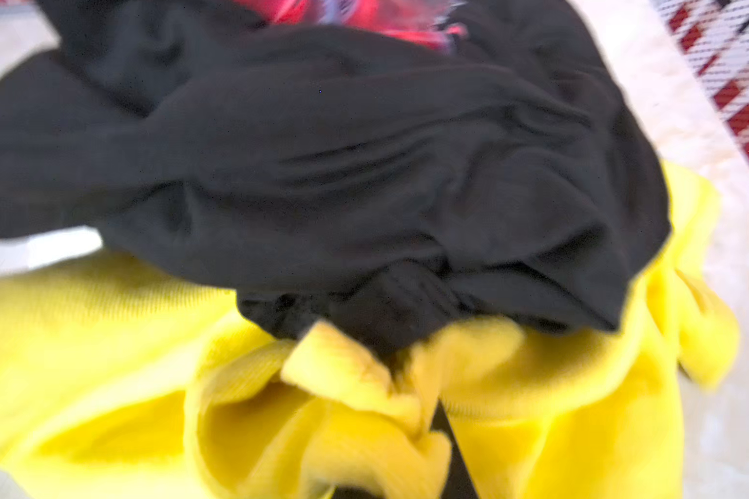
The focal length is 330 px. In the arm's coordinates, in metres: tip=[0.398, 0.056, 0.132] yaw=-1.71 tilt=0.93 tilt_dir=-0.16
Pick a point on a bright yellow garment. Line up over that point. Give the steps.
Bright yellow garment: pixel (112, 387)
Where the gripper would land: (398, 413)
Offset right in the picture ≈ -0.094 m
Offset up in the picture ≈ 0.009 m
Picture right, in the arm's axes = (cos(yaw), sin(yaw)) = (cos(-1.71), sin(-1.71)) = (-0.139, -0.990)
Picture up, in the arm's axes = (-sin(yaw), cos(yaw)) = (0.990, -0.139)
Move = offset right × picture right + offset up × picture up = -0.094 × (-0.139, -0.990) + 0.009 × (0.990, -0.139) = (0.022, 0.092) m
Goal = tip + move = (0.398, 0.056) + (0.022, 0.092) = (0.420, 0.148) m
Length of the move = √(0.022² + 0.092²) = 0.095 m
Lined up before the move (within 0.02 m)? 0.095 ≥ 0.02, so no
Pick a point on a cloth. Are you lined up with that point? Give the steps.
Cloth: pixel (375, 177)
Where the gripper would land: (398, 413)
Offset right in the picture ≈ -0.009 m
Offset up in the picture ≈ 0.060 m
Picture right, in the arm's axes = (cos(yaw), sin(yaw)) = (cos(-1.71), sin(-1.71)) = (-0.139, -0.990)
Picture up, in the arm's axes = (-sin(yaw), cos(yaw)) = (0.990, -0.139)
Move = offset right × picture right + offset up × picture up = -0.009 × (-0.139, -0.990) + 0.060 × (0.990, -0.139) = (0.061, 0.001) m
Goal = tip + move = (0.398, 0.056) + (0.061, 0.001) = (0.459, 0.057) m
Length of the move = √(0.061² + 0.001²) = 0.061 m
Lined up (within 0.02 m)? 0.061 ≥ 0.02, so no
